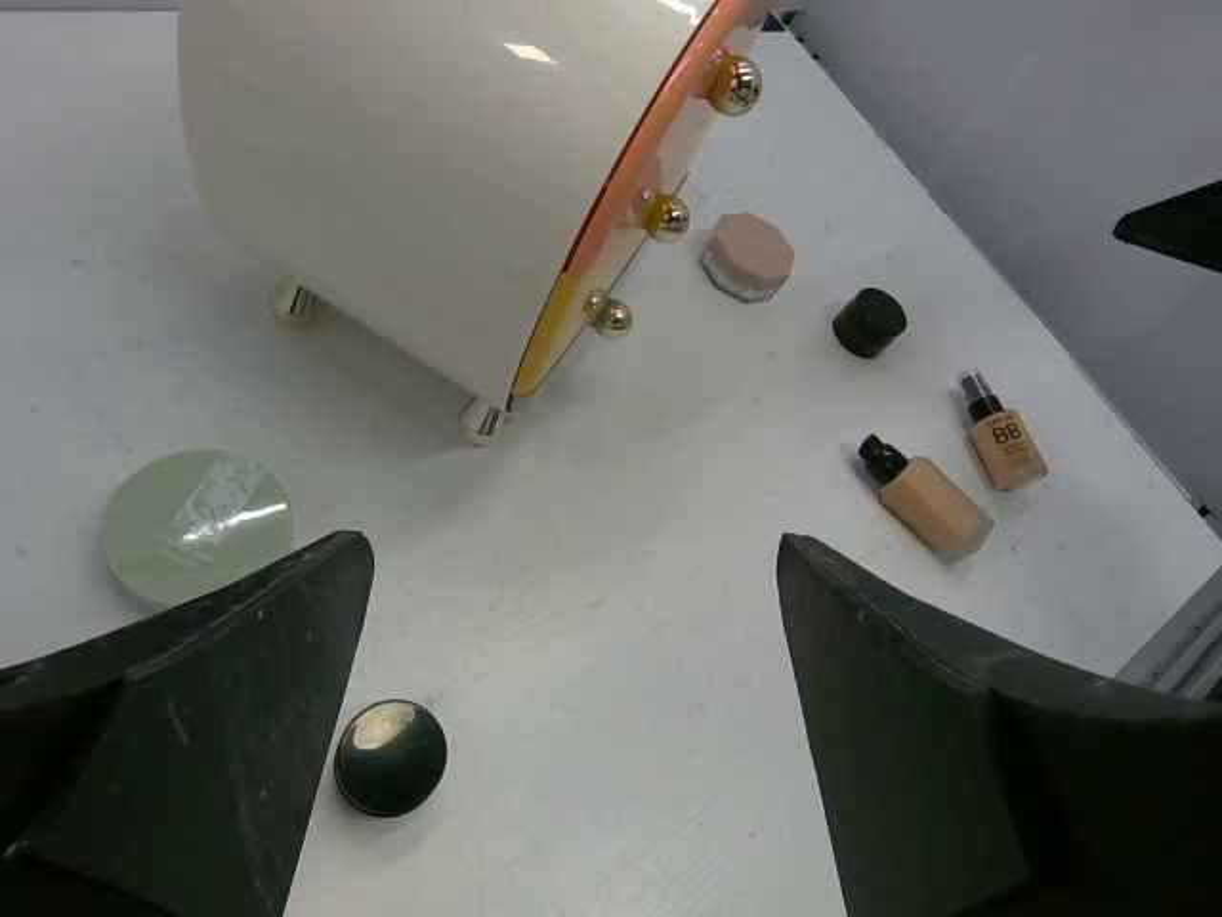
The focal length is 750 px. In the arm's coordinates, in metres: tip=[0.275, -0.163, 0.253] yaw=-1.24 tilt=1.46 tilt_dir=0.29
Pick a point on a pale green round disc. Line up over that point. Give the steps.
Pale green round disc: pixel (197, 526)
Where the gripper would land: (415, 755)
Gap right in the picture ≈ -0.107 m
Gap up in the picture ≈ 0.088 m
Picture right, in the arm's axes = (cos(yaw), sin(yaw)) = (cos(-1.24), sin(-1.24)) = (0.325, -0.946)
Picture up, in the arm's axes = (-sin(yaw), cos(yaw)) = (0.946, 0.325)
Move = gap right × picture right + gap up × picture up = -0.107 × (0.325, -0.946) + 0.088 × (0.946, 0.325) = (0.048, 0.130) m
Goal = tip + move = (0.275, -0.163) + (0.048, 0.130) = (0.323, -0.033) m
Length of the move = √(0.048² + 0.130²) = 0.139 m
Lined up before the move (within 0.02 m)? 0.139 ≥ 0.02, so no
